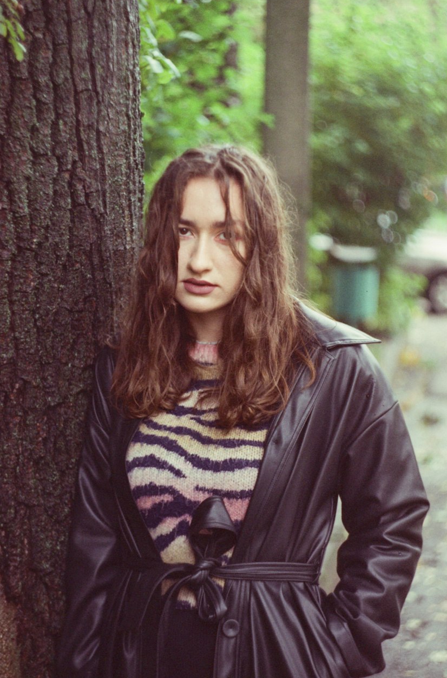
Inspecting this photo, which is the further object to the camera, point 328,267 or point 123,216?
point 328,267

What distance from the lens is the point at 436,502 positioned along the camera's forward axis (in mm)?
5998

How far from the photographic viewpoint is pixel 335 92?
9524mm

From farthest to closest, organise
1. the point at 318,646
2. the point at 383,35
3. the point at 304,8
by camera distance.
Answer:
the point at 383,35 > the point at 304,8 > the point at 318,646

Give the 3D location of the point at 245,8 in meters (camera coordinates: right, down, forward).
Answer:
(0.23, -3.44, 8.84)

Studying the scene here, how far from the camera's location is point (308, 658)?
6.56 ft

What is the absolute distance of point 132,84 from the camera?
238 centimetres

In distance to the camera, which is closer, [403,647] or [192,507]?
[192,507]

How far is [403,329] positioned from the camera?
38.3 ft

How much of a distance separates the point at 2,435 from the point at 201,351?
0.56 metres

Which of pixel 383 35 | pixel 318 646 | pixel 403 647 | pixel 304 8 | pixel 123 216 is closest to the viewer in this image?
pixel 318 646

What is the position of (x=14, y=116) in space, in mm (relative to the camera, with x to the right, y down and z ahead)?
(-505, -538, 2043)

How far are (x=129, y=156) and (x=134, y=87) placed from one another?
191 millimetres

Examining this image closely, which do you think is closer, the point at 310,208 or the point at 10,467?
the point at 10,467

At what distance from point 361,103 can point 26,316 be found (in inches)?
315

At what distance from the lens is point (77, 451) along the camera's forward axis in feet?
7.59

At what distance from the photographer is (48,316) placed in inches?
86.9

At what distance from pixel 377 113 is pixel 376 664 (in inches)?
324

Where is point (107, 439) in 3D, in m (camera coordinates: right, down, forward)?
(-0.31, 0.27, 2.26)

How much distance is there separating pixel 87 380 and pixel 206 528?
601 millimetres

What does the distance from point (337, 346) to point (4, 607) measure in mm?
1078

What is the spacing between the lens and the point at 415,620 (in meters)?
4.36

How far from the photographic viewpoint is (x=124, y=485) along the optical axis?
2.14 metres
